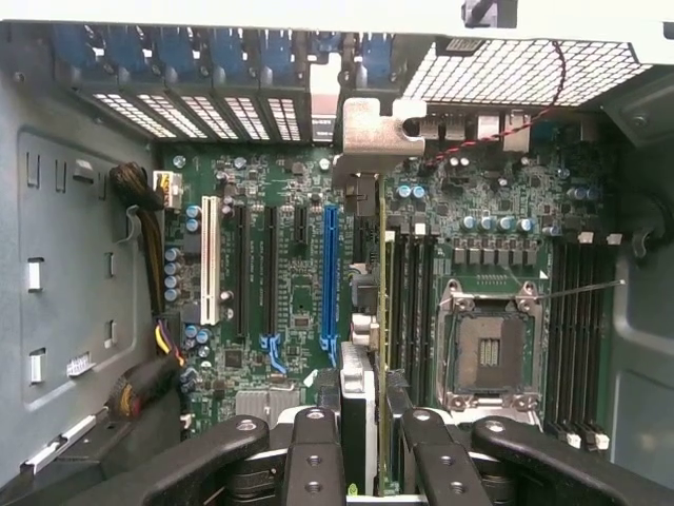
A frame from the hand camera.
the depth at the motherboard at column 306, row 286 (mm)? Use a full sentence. The image puts the motherboard at column 306, row 286 at a depth of 291 mm.
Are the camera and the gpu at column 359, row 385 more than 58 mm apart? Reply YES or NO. YES
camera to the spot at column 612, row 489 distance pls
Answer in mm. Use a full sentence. As far as I can tell, the spot at column 612, row 489 is 76 mm from the camera.
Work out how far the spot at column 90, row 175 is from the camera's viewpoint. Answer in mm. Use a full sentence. From the lens, the spot at column 90, row 175 is about 207 mm away.
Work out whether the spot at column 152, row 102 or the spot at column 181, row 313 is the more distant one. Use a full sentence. Of the spot at column 152, row 102 and the spot at column 181, row 313, the one farther from the camera is the spot at column 181, row 313.
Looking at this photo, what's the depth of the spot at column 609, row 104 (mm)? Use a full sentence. From where the picture was taken, the spot at column 609, row 104 is about 241 mm away.
